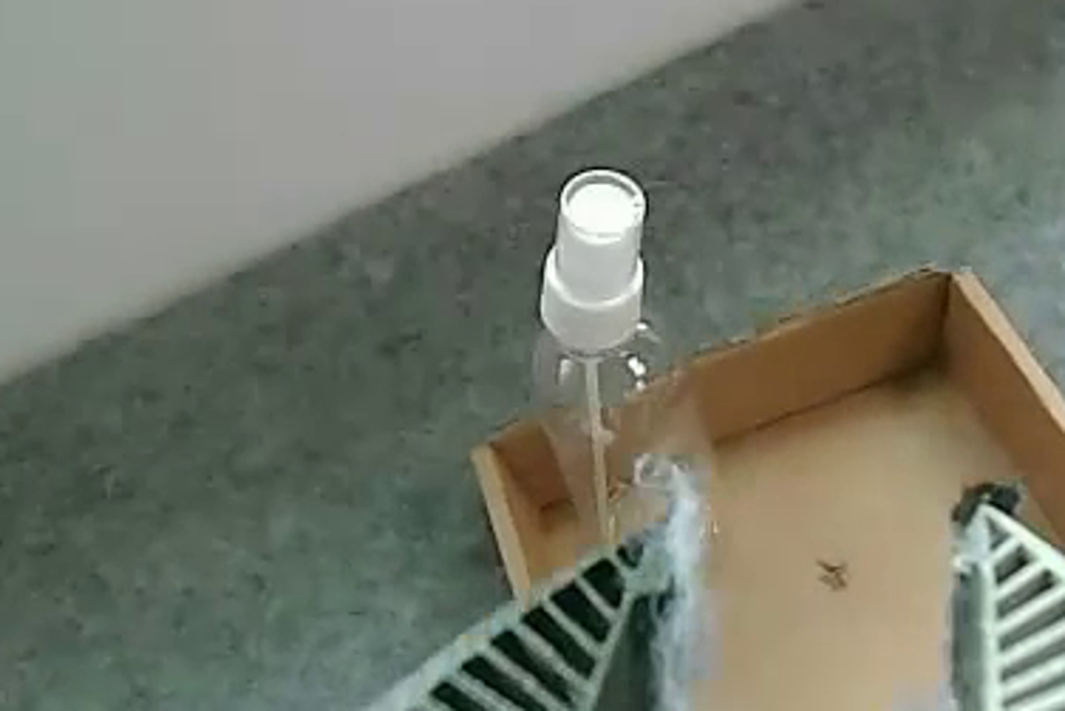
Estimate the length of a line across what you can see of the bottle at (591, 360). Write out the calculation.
Real size ≈ 3.3 cm
Endpoints: (533, 375), (665, 342)
Size in the image = √((665 - 533)² + (375 - 342)²) = 136 px
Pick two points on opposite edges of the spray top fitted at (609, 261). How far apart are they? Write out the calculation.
Real size ≈ 2.0 cm
Endpoints: (548, 260), (642, 263)
Size in the image = √((642 - 548)² + (263 - 260)²) = 94 px
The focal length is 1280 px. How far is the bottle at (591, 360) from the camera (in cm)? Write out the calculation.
Depth = focal length · real size / size in the image = 1280 · 3.3 / 136 = 31.1 cm
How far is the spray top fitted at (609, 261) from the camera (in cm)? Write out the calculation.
Depth = focal length · real size / size in the image = 1280 · 2.0 / 94 = 27.2 cm
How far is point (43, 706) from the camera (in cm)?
36.9
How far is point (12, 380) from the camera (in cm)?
44.8
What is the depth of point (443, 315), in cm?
44.4
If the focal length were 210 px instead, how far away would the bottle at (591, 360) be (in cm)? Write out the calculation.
Depth = focal length · real size / size in the image = 210 · 3.3 / 136 = 5.1 cm
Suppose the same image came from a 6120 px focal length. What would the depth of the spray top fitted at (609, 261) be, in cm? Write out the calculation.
Depth = focal length · real size / size in the image = 6120 · 2.0 / 94 = 130.2 cm
